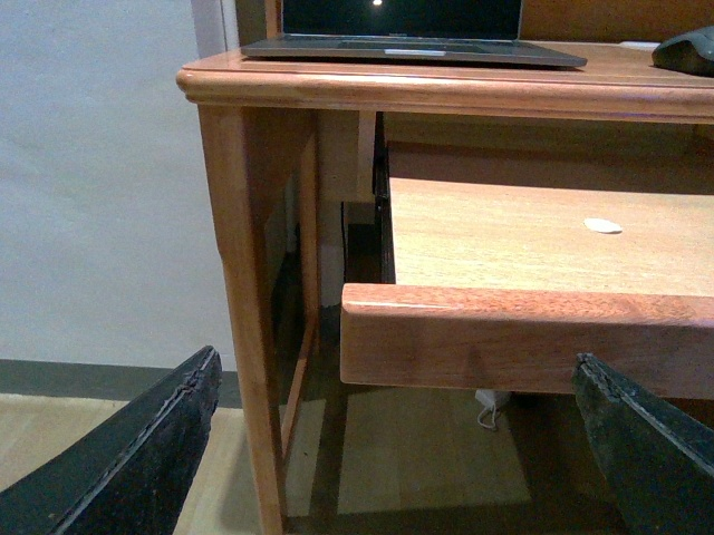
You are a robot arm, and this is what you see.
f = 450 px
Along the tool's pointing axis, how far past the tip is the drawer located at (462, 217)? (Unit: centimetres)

20.7

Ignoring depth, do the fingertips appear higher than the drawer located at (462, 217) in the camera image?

no

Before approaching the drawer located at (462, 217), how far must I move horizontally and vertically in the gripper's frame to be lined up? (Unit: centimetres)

6.4 right; 5.1 down

